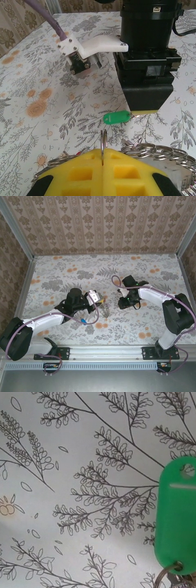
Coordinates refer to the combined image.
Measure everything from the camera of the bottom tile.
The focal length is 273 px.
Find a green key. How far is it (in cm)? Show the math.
Location: (184, 516)
Edge pixels: (177, 573), (190, 456)
Span in pixels = sqrt((190 - 177)**2 + (573 - 456)**2) = 118 px
True span ~ 4.9 cm
Depth = focal length * true span / span in pixels = 273 * 4.9 / 118 = 11.3 cm
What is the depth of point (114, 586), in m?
0.132
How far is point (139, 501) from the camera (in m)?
0.118
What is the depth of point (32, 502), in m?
0.131
